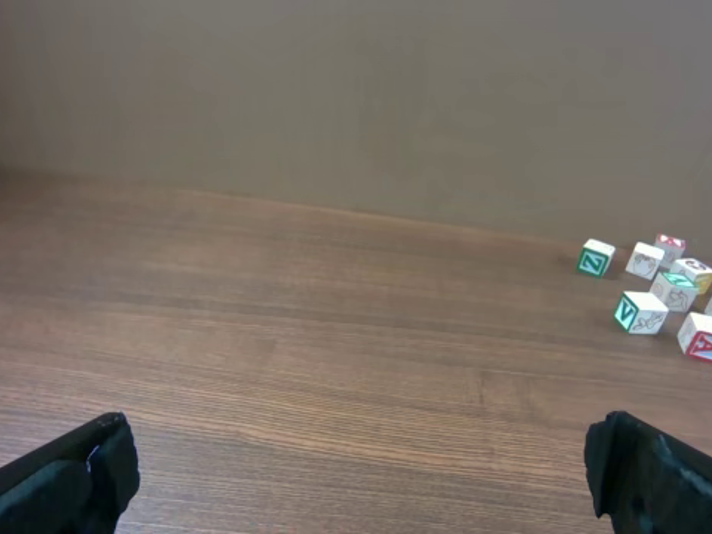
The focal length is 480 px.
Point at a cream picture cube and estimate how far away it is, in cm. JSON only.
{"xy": [643, 310], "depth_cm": 43.7}
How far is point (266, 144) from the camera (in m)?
0.599
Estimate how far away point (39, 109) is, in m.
0.599
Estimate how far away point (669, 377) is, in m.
0.399
